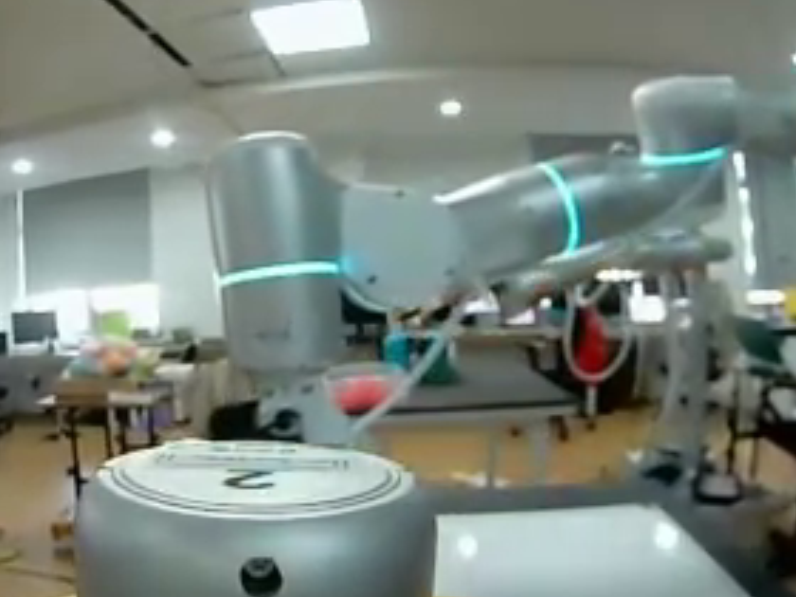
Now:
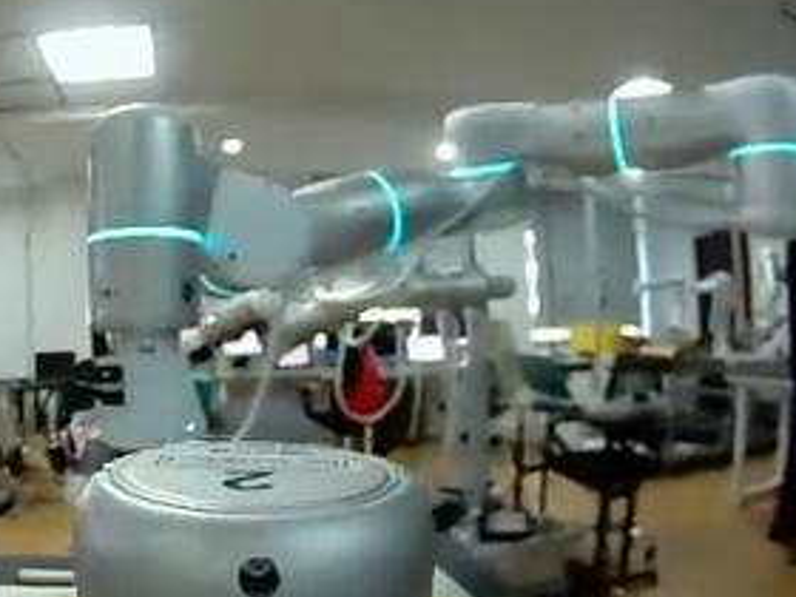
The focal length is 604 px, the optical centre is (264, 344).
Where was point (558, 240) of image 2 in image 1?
[772, 197]
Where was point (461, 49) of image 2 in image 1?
[662, 3]
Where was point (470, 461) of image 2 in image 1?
[687, 425]
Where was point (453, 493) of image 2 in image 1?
[671, 455]
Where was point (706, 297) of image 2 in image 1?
out of view
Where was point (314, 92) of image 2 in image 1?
[525, 51]
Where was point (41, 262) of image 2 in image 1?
hidden
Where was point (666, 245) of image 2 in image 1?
out of view
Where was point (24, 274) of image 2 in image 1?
hidden
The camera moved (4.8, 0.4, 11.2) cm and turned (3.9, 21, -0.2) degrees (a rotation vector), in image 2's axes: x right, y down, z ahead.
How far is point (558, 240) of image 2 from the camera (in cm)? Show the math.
Match in image 1: (772, 197)
Lens distortion: too large to triangulate
Depth ≈ 435.7 cm
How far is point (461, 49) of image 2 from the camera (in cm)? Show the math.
Match in image 1: (662, 3)
Lens distortion: too large to triangulate
Depth ≈ 309.2 cm
